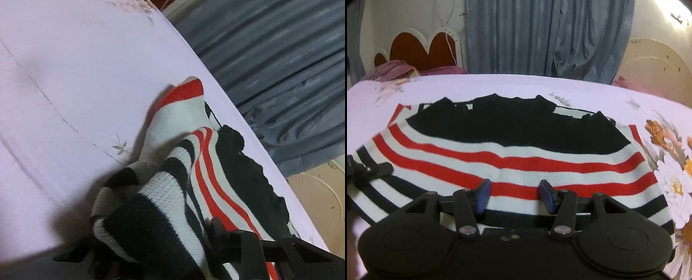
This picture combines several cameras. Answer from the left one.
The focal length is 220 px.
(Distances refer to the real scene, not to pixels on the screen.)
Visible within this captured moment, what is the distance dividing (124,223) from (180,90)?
146mm

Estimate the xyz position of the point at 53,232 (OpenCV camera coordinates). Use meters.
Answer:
(-0.052, 0.037, 0.077)

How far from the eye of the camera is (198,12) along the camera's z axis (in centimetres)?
127.4

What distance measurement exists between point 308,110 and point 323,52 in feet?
1.479

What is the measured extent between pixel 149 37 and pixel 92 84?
180 millimetres

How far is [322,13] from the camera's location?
103.0 centimetres

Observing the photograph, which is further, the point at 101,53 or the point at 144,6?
the point at 144,6

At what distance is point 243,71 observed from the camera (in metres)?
1.372

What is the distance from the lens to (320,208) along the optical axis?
161.3cm

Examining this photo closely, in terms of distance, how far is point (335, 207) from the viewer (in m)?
1.565

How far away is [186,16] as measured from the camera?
1.308 metres

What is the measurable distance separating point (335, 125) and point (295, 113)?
12.36 inches

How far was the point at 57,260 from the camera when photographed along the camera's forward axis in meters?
0.067

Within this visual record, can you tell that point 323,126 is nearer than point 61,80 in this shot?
No

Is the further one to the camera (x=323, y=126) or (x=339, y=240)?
(x=339, y=240)

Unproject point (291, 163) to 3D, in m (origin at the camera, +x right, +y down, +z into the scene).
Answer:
(0.869, 0.154, 1.412)

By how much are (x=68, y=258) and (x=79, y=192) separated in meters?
0.036

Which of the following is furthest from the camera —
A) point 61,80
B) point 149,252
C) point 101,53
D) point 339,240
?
point 339,240

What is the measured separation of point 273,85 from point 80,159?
1.493m

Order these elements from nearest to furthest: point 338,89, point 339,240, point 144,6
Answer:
point 144,6, point 338,89, point 339,240

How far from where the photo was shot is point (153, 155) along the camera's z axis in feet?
0.471

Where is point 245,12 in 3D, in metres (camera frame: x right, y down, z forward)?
(0.451, -0.864, 1.198)

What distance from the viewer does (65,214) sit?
0.087 metres
